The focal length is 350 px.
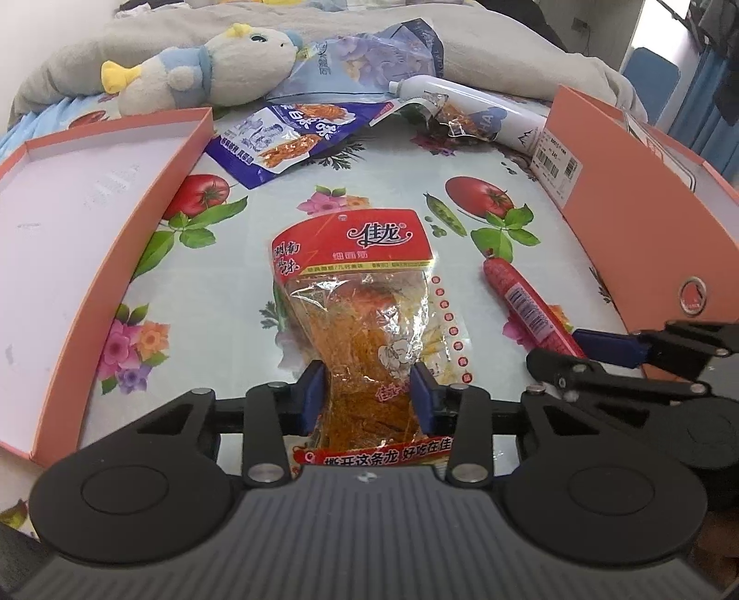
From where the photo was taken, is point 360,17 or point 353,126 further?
point 360,17

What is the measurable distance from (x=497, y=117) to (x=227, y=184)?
0.32m

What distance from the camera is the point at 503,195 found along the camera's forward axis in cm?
31.4

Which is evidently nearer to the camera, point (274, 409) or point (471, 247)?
point (274, 409)

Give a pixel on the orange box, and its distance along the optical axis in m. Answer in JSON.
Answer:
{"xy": [647, 221], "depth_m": 0.194}

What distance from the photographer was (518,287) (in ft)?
0.67

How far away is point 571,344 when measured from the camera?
0.17m

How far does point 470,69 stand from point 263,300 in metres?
0.59

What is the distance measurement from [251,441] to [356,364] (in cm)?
8.1

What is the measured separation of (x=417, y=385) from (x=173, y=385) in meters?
0.12

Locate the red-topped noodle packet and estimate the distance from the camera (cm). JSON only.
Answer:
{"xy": [364, 323], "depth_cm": 16.1}

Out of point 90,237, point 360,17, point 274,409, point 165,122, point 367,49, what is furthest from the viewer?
point 360,17

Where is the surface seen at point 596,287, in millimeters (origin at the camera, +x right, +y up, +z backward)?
(192, 2, -246)

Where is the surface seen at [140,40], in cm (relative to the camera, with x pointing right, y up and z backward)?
(-39.8, 43.5, -37.8)

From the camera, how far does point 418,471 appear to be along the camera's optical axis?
0.202 feet

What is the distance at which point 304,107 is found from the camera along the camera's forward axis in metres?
0.35

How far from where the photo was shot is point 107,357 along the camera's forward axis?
0.15m

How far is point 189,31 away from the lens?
41.2 cm

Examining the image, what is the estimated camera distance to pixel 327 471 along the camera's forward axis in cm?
6.1
